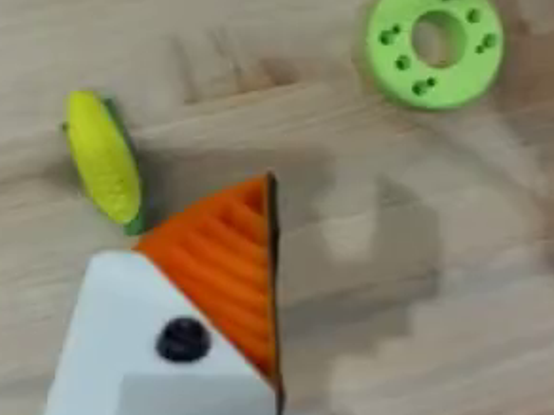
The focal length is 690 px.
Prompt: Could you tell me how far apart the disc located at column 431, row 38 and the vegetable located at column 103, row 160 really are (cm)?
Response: 22.8

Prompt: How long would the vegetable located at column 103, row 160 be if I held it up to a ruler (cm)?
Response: 8.8

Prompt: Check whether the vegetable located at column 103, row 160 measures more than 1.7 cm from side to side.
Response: Yep.

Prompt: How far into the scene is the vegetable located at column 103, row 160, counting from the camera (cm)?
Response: 40.0

